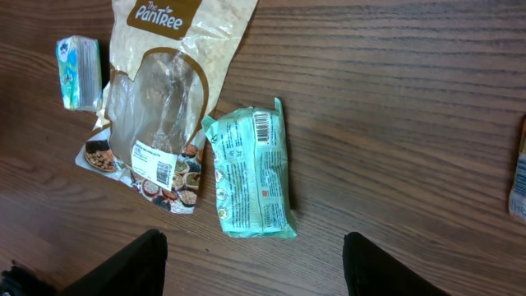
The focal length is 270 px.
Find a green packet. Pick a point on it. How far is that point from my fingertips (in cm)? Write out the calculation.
Where the fingertips would meet: pixel (260, 244), depth ≈ 9.5 cm
Green packet: pixel (245, 136), depth ≈ 23.8 cm
Forward = object depth - fingertip depth = 23.8 - 9.5 = 14.3 cm
Right of the fingertips ≈ -1.4 cm
Down from the fingertips ≈ -4.4 cm
Total distance = √(forward² + right² + down²) = √(14.3² + (-1.4)² + (-4.4)²) = 15.0 cm
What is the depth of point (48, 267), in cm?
42.8
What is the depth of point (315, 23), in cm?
22.0
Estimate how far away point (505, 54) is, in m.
0.182
